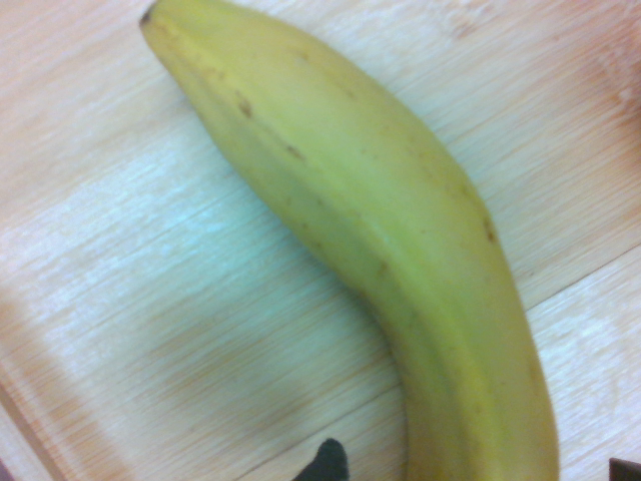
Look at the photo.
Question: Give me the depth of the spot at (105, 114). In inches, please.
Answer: 6.3 inches

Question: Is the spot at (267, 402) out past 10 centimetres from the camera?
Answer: yes

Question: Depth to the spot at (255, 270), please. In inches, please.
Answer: 6.5 inches

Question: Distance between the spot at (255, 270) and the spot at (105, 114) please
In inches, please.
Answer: 2.2 inches

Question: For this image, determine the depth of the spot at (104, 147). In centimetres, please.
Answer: 16.0 centimetres

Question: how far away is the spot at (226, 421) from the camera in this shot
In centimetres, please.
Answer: 16.5 centimetres

